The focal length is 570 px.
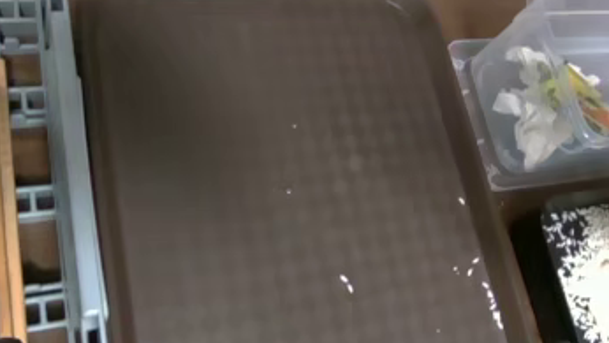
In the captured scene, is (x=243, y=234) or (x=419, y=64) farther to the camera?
(x=419, y=64)

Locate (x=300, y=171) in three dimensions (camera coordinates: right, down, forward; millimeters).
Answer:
(-4, 0, 423)

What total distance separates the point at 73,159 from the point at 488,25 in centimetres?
41.5

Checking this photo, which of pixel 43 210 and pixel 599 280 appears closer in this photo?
pixel 43 210

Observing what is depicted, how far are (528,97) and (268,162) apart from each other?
0.24 metres

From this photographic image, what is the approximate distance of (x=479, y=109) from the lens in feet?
1.65

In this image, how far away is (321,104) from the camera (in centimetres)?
44.8

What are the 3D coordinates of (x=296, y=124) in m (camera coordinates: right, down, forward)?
(-0.007, -0.036, 0.435)

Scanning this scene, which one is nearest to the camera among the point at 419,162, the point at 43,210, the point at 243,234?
the point at 43,210

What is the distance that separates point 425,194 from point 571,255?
0.14m

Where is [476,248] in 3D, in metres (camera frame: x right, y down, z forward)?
(0.135, 0.061, 0.458)

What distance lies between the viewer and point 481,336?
1.426ft

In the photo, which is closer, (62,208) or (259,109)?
(62,208)

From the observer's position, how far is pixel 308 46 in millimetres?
461

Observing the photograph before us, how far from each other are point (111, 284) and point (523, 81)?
36.5 cm

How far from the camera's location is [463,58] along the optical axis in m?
0.51

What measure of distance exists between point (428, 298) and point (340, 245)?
7.8cm

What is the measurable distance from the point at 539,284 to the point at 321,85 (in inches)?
9.33

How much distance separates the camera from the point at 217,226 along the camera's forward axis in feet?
1.27

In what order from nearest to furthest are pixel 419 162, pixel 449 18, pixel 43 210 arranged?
pixel 43 210 → pixel 419 162 → pixel 449 18

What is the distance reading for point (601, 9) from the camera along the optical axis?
1.629 feet

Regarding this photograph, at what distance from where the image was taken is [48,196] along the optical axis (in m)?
0.35

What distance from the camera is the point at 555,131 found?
1.615ft
